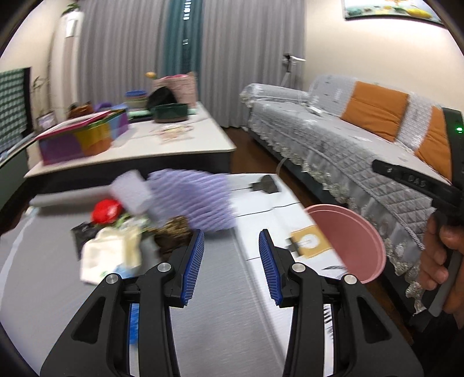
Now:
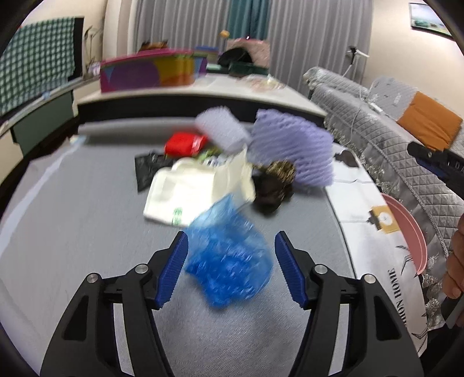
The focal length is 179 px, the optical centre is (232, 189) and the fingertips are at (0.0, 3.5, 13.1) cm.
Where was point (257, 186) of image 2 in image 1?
[159, 244]
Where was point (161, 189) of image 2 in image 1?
[90, 257]
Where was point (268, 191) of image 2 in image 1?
[167, 247]
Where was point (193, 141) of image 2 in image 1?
[108, 210]
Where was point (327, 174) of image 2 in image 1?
[228, 217]
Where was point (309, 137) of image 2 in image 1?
[200, 188]
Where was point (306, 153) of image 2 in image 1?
[201, 203]
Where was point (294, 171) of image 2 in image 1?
[188, 224]
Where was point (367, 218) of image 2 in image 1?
[285, 246]
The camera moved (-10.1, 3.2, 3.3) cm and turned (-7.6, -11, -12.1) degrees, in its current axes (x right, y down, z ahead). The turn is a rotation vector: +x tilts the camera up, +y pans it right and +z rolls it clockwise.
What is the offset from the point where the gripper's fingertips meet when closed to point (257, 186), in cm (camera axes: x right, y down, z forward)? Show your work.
In image 1: (159, 244)
Lens distortion: too large to triangulate
Depth ~ 22.0 cm
Right of the camera = (x - centre x) * depth / focal length = (257 - 232) * 22.0 / 179 = 3.1 cm
Down from the camera = (y - centre y) * depth / focal length = (186 - 189) * 22.0 / 179 = -0.4 cm
Offset = (right, down, depth) - fingertips = (3.1, -0.4, 22.0) - (0.0, 3.5, 13.1) = (3.1, -3.9, 8.9) cm
Between the fingers? no
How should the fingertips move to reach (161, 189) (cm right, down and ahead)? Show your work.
In image 1: (90, 257)
Lens distortion: too large to triangulate
Depth ~ 20.5 cm
Right of the camera ~ -8.6 cm
Down from the camera ~ 0.0 cm
Offset = (right, down, depth) - fingertips = (-8.6, 0.0, 20.5) - (0.0, 3.5, 13.1) = (-8.6, -3.5, 7.4) cm
Between the fingers? no
